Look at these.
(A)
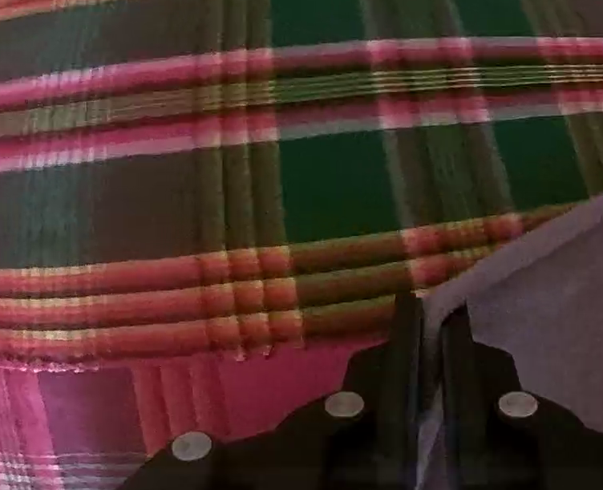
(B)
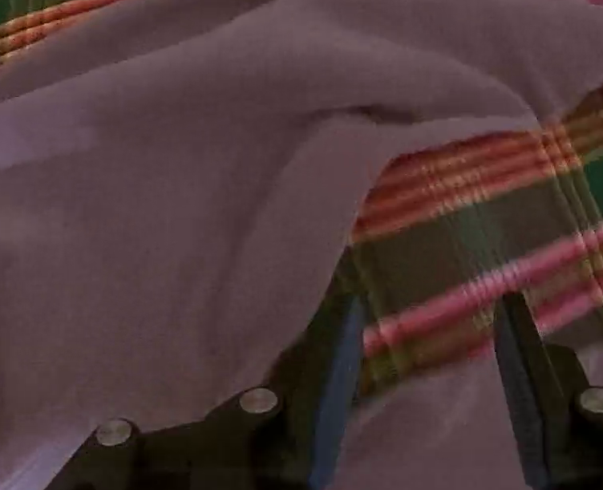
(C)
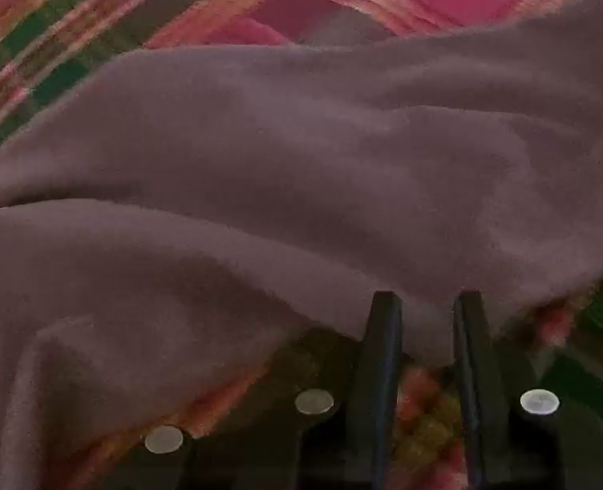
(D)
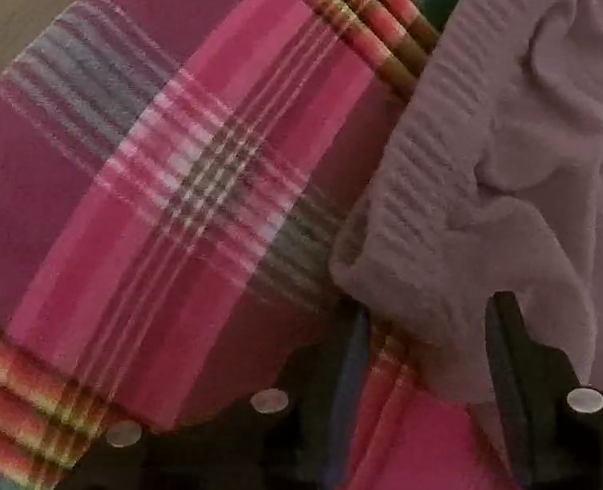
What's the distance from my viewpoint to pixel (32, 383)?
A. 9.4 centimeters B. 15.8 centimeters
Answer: A
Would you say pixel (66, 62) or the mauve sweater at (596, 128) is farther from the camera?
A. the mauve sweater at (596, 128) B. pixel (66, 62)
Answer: A
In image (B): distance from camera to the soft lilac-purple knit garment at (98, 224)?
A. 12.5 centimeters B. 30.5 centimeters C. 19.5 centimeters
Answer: C
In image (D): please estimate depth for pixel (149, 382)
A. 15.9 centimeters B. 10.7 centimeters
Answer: B
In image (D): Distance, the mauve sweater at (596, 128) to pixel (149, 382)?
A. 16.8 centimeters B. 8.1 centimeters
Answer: A
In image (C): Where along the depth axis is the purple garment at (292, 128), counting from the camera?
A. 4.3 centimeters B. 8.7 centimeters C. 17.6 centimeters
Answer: C
